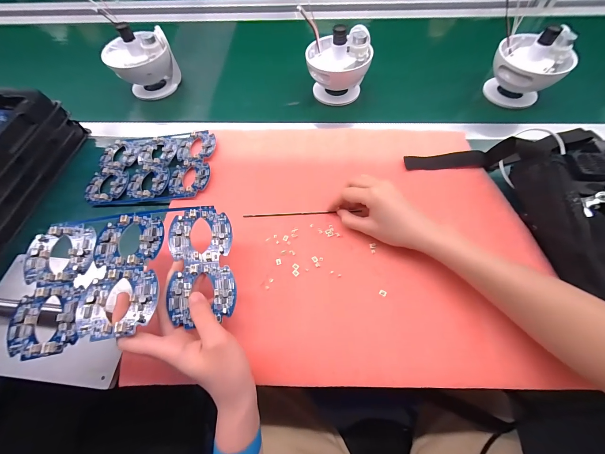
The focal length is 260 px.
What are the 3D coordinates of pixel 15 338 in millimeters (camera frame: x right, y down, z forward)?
(-259, 101, 231)

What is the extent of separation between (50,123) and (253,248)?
400 millimetres

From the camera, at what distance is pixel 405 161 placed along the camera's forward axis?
0.407 metres

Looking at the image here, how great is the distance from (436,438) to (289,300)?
1.217 ft

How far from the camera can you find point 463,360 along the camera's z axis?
0.917 ft

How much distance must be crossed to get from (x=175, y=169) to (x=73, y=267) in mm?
205

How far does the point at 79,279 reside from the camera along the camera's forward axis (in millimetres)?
257

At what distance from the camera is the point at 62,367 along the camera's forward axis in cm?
28.0

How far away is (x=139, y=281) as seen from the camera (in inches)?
9.71

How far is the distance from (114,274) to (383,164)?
38.3cm

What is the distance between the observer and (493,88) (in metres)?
0.500

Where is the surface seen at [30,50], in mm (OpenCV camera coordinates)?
(-1315, -854, 1239)

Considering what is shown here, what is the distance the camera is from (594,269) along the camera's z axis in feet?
0.944

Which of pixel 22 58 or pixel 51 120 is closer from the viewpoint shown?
pixel 51 120

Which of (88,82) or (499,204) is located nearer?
(499,204)

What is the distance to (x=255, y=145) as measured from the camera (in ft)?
1.427

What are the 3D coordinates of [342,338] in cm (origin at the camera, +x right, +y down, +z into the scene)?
(4.7, 13.0, 29.9)

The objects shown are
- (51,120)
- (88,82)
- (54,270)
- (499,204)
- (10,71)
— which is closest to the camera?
(54,270)

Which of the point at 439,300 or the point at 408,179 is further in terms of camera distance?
the point at 408,179

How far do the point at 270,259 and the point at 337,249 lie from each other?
0.090 m

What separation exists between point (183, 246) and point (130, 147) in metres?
0.293

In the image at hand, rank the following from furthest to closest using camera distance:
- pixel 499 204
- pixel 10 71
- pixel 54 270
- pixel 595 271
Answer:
pixel 10 71 > pixel 499 204 > pixel 595 271 > pixel 54 270

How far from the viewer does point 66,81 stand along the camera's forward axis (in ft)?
4.683
